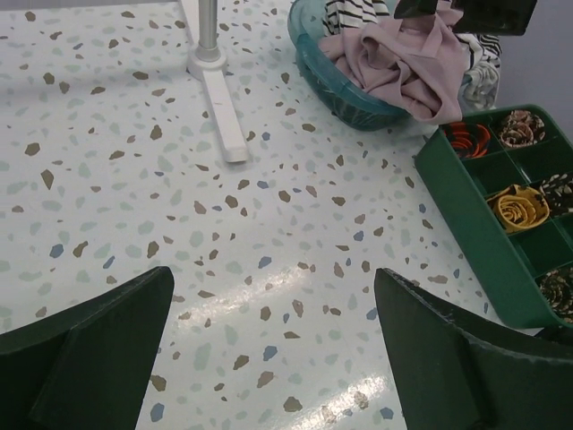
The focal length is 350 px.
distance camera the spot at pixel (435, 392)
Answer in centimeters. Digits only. 8.8
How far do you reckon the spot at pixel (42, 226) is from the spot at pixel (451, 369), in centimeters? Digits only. 42.5
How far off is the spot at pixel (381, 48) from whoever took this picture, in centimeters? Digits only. 48.9
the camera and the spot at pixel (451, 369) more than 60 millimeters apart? Yes
